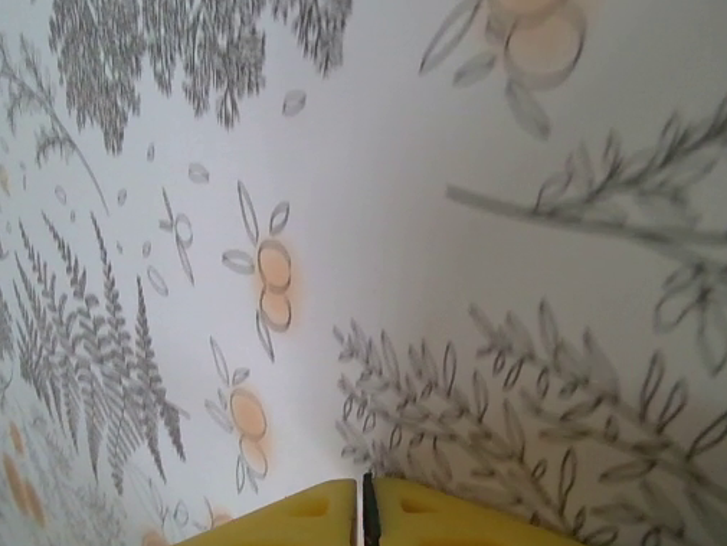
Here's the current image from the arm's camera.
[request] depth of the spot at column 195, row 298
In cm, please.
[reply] 12.4
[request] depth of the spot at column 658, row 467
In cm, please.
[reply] 6.0
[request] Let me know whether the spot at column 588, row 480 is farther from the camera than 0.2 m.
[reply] No.
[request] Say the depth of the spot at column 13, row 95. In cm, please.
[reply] 18.1
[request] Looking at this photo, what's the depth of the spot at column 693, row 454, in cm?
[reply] 5.7
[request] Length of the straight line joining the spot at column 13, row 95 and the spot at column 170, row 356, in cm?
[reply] 11.0
